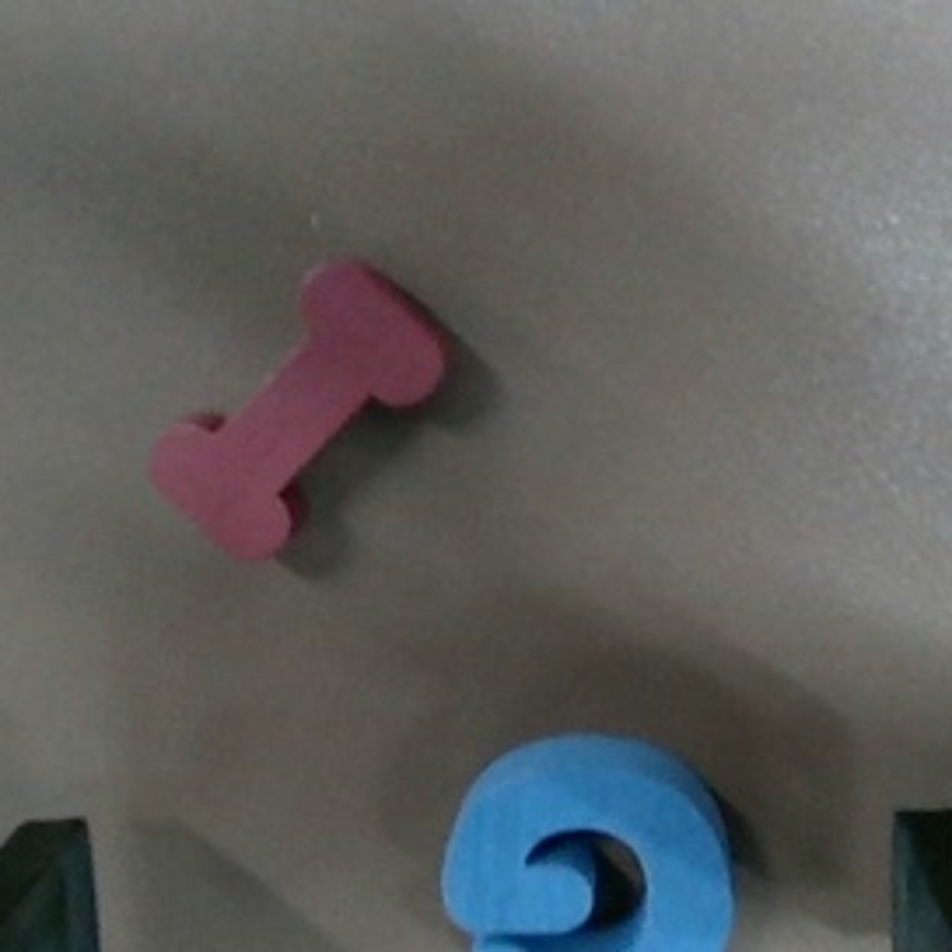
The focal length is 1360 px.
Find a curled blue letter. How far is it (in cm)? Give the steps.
Location: (586, 887)
Endpoints: (442, 885), (733, 885)
Apparent span = 733 − 442 = 291 px
Physical span ≈ 3.1 cm
Depth = focal length × physical span / apparent span = 1360 × 3.1 / 291 = 14.5 cm
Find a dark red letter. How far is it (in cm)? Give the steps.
Location: (299, 414)
Endpoints: (198, 523), (409, 294)
Apparent span = √((409 − 198)² + (523 − 294)²) = 311 px
Physical span ≈ 3.3 cm
Depth = focal length × physical span / apparent span = 1360 × 3.3 / 311 = 14.4 cm
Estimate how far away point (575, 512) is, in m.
0.148
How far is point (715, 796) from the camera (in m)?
0.152
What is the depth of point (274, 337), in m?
0.146
